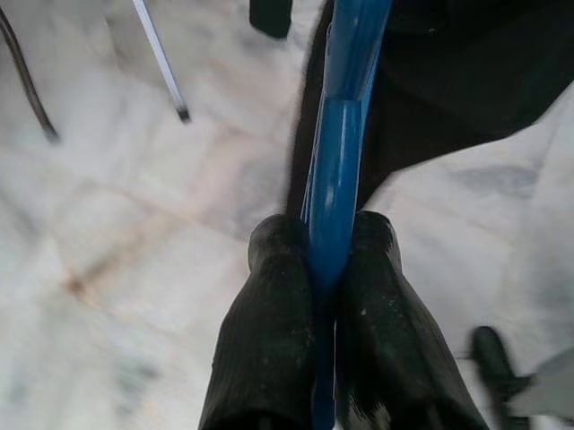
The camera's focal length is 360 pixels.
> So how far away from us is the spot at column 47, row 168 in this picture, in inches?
The depth of the spot at column 47, row 168 is 32.2 in.
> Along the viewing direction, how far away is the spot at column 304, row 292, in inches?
From the viewpoint of this photo, the spot at column 304, row 292 is 2.5 in away.
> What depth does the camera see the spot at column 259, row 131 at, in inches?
The z-distance from the camera to the spot at column 259, row 131 is 32.7 in.
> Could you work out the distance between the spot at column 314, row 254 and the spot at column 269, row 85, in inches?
Measured in 3D, the distance from the spot at column 314, row 254 to the spot at column 269, row 85 is 33.6 in.
